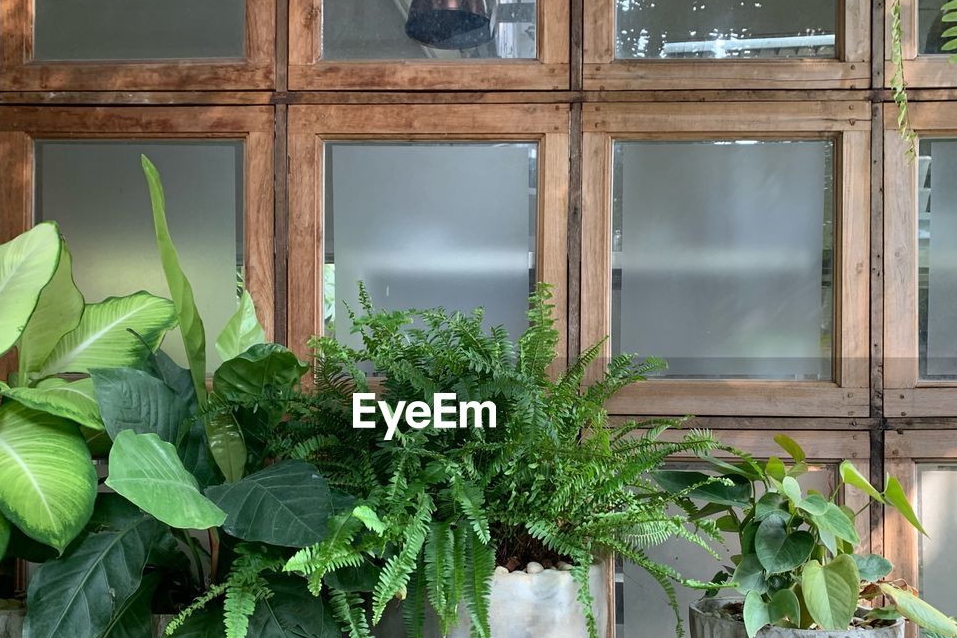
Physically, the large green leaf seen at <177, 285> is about 0.31 metres in length.
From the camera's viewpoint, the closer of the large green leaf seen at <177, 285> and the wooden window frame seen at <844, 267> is the large green leaf.
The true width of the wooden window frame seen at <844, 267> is 0.45 metres.
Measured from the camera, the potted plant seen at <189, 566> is 1.56 metres away.
